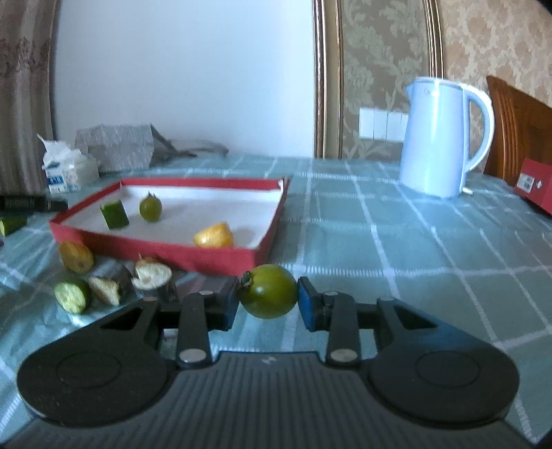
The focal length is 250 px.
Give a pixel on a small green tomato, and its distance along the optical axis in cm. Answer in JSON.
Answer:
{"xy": [151, 208], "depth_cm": 32.7}

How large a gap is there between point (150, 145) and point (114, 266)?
48.9 cm

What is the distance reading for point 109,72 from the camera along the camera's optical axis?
0.79 meters

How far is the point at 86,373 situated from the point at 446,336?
0.09 m

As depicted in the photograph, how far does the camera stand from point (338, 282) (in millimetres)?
226

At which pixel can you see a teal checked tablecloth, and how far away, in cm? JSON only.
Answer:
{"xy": [397, 242], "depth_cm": 28.3}

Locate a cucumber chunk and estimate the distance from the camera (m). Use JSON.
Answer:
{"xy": [115, 214], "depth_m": 0.307}

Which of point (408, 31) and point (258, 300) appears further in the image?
point (408, 31)

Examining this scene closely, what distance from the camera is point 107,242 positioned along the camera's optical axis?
0.25 metres

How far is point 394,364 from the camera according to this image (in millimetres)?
49

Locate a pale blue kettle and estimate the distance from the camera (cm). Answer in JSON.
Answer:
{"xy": [442, 138], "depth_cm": 39.4}

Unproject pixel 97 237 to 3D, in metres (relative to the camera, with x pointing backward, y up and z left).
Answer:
(-0.247, -0.021, 0.194)

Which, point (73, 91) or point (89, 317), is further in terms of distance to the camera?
point (73, 91)

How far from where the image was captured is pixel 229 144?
2.837 feet

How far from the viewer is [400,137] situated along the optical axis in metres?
0.68

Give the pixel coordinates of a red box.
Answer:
(535, 185)

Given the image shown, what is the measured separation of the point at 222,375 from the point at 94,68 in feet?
4.13

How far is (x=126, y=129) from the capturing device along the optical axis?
578 mm

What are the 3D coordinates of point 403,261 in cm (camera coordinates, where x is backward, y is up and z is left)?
(-24.8, -4.6, -14.6)

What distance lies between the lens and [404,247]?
273 mm

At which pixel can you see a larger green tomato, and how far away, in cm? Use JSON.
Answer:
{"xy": [269, 295], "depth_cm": 12.5}

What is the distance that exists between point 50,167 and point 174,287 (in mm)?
600

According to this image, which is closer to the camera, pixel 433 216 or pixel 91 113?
pixel 433 216
